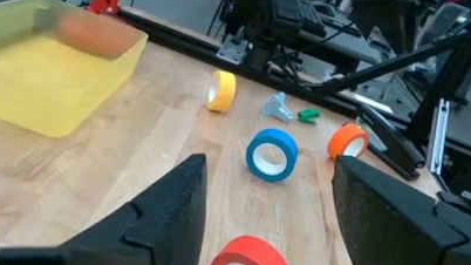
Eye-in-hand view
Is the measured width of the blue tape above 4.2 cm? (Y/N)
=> Y.
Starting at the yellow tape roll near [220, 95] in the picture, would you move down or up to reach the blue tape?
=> Down.
